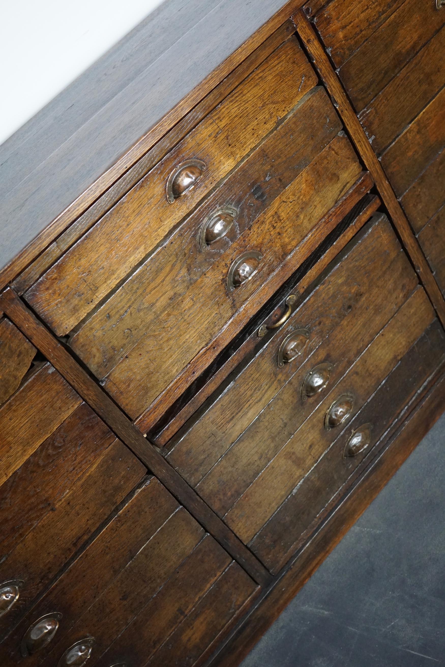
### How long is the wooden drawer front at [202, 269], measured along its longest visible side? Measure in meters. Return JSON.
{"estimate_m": 0.62}

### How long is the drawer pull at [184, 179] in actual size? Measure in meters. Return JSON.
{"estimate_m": 0.09}

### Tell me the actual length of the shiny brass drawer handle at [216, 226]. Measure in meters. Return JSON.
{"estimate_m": 0.08}

